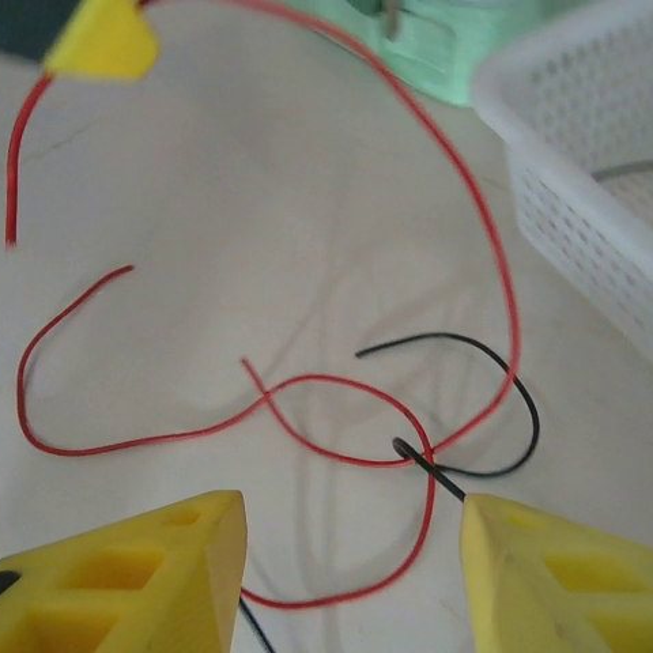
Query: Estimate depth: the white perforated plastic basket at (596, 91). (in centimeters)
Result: around 30.4 cm
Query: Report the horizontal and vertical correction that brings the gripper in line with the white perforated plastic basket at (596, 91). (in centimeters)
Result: right: 13.9 cm, up: 5.6 cm
